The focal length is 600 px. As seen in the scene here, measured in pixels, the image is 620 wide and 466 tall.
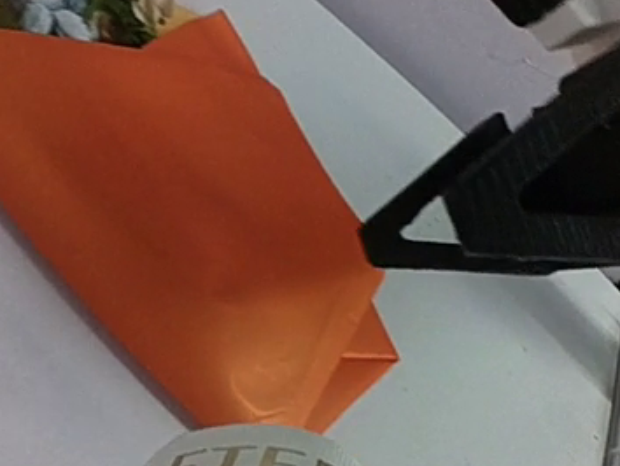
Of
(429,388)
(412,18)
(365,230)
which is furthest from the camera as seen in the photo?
(412,18)

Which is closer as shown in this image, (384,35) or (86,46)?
(86,46)

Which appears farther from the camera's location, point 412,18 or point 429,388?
point 412,18

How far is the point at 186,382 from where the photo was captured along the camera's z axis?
0.323 meters

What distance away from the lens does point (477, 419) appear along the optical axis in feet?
1.457

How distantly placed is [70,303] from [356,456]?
205 millimetres

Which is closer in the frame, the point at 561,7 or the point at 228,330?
the point at 561,7

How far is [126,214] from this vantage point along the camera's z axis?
0.343m

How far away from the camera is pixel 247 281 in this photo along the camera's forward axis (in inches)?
14.02

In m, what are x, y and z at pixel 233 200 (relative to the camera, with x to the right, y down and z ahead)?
(-0.050, -0.021, 0.387)

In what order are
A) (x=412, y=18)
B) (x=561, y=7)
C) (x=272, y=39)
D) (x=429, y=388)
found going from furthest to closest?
(x=412, y=18) → (x=272, y=39) → (x=429, y=388) → (x=561, y=7)

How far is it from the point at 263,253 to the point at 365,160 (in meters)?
0.218

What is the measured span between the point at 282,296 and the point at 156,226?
8.7cm

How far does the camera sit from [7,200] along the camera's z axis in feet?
1.084

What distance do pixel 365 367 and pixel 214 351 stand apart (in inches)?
5.06

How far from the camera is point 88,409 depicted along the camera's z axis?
0.307 metres

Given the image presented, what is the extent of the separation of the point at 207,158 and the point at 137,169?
5.2 cm

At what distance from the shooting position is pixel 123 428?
12.22 inches

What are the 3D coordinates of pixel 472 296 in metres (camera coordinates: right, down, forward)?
(0.147, 0.058, 0.526)

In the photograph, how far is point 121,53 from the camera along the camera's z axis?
0.403m

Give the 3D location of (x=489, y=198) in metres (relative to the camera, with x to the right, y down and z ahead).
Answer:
(0.039, -0.008, 0.127)

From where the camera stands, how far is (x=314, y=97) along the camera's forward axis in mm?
573

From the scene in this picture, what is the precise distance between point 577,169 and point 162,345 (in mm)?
249
